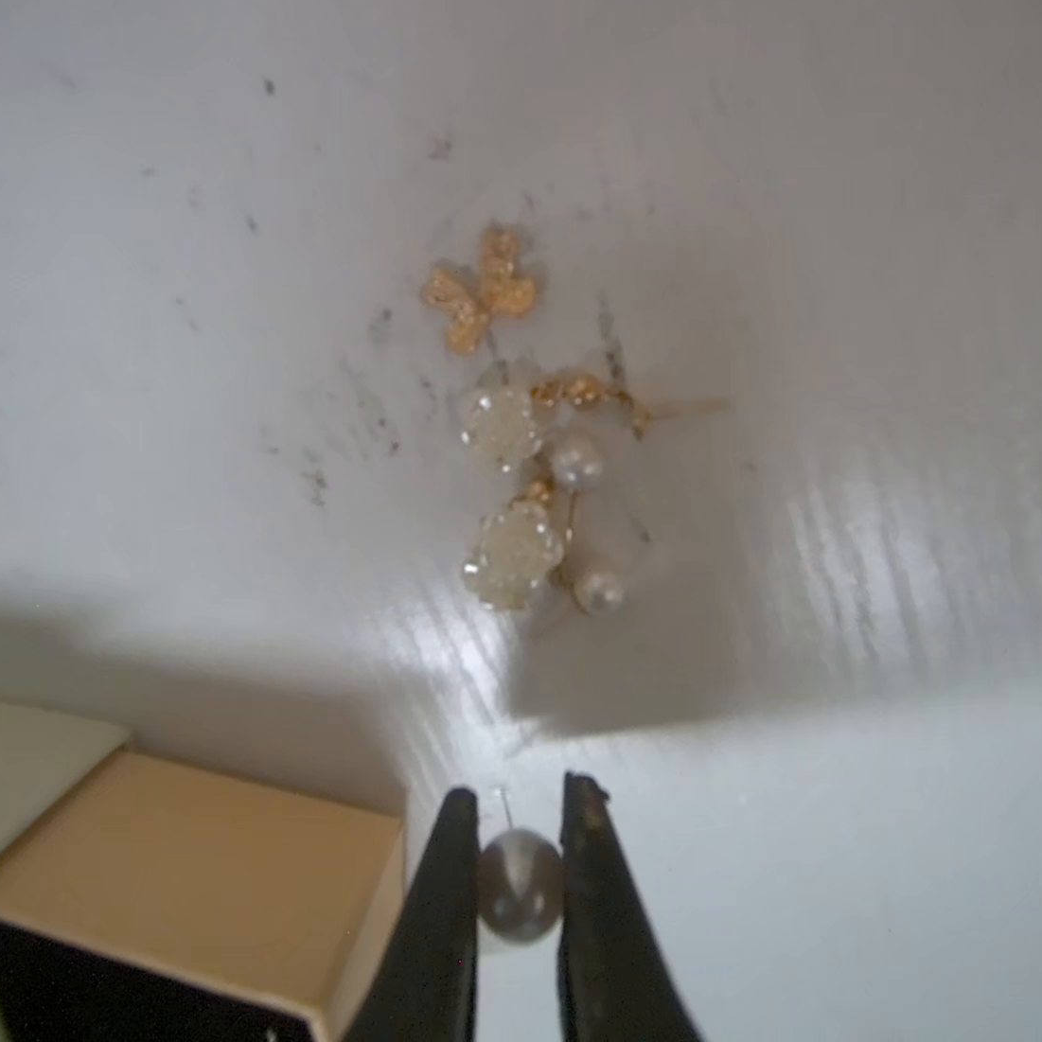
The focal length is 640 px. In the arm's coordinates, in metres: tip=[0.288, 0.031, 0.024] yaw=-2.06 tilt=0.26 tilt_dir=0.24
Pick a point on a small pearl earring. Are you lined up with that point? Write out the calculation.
Small pearl earring: pixel (520, 880)
Going straight down, the gripper lands at: (502, 831)
Offset right in the image ≈ 0.004 m
Offset up in the image ≈ 0.002 m
Image right, in the arm's axes = (cos(yaw), sin(yaw)) = (cos(-2.06), sin(-2.06)) = (-0.470, -0.883)
Image up, in the arm's axes = (-sin(yaw), cos(yaw)) = (0.883, -0.470)
Move = offset right * image right + offset up * image up = 0.004 * (-0.470, -0.883) + 0.002 * (0.883, -0.470) = (0.000, -0.004) m
New position = tip + move = (0.288, 0.031) + (0.000, -0.004) = (0.288, 0.027) m
Length of the move = sqrt(0.000^2 + (-0.004)^2) = 0.004 m
Lined up (within 0.02 m)? 0.004 < 0.02, so yes
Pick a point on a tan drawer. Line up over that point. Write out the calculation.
Tan drawer: pixel (185, 851)
Going straight down, the gripper lands at: (502, 831)
Offset right in the image ≈ -0.053 m
Offset up in the image ≈ -0.011 m
Image right, in the arm's axes = (cos(yaw), sin(yaw)) = (cos(-2.06), sin(-2.06)) = (-0.470, -0.883)
Image up, in the arm's axes = (-sin(yaw), cos(yaw)) = (0.883, -0.470)
Move = offset right * image right + offset up * image up = -0.053 * (-0.470, -0.883) + (-0.011) * (0.883, -0.470) = (0.015, 0.052) m
New position = tip + move = (0.288, 0.031) + (0.015, 0.052) = (0.303, 0.083) m
Length of the move = sqrt(0.015^2 + 0.052^2) = 0.054 m
Lined up already (within 0.02 m)? 0.054 >= 0.02, so no
